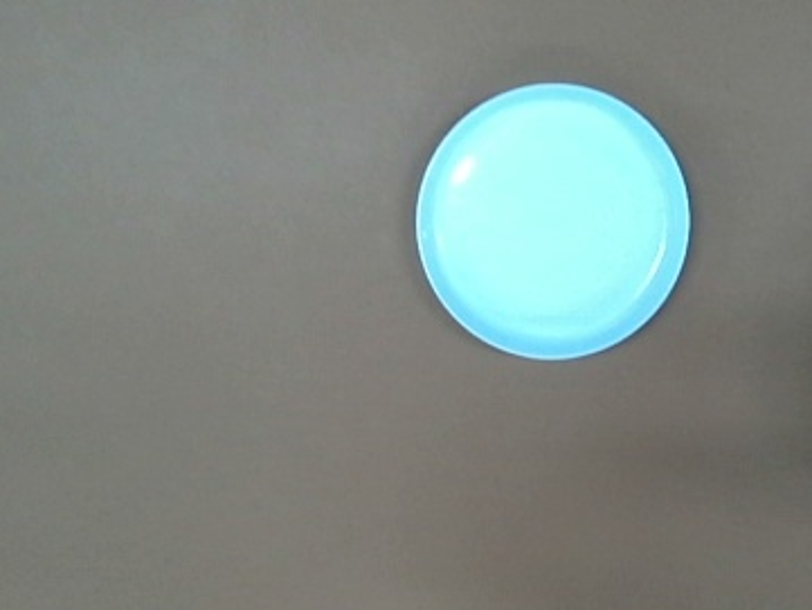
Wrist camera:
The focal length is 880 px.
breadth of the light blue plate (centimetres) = 19
